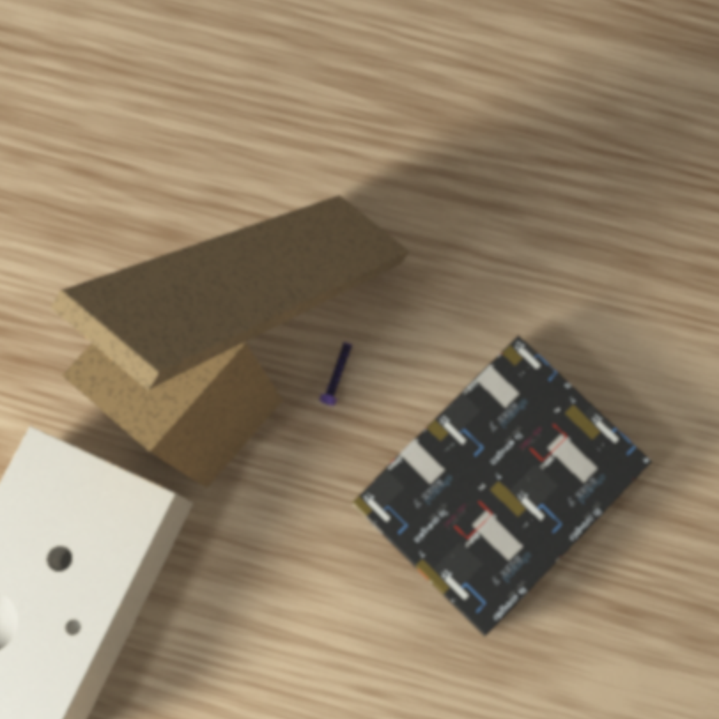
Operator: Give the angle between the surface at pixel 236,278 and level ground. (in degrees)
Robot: 56
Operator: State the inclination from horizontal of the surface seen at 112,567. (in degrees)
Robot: 0
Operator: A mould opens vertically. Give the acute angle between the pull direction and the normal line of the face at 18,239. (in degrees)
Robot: 0
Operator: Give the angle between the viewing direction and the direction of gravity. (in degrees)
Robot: 12
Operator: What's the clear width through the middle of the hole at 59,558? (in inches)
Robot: 0.5
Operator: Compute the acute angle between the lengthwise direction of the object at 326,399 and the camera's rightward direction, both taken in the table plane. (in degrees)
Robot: 71
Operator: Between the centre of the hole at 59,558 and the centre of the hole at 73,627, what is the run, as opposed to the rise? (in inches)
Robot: 1.3
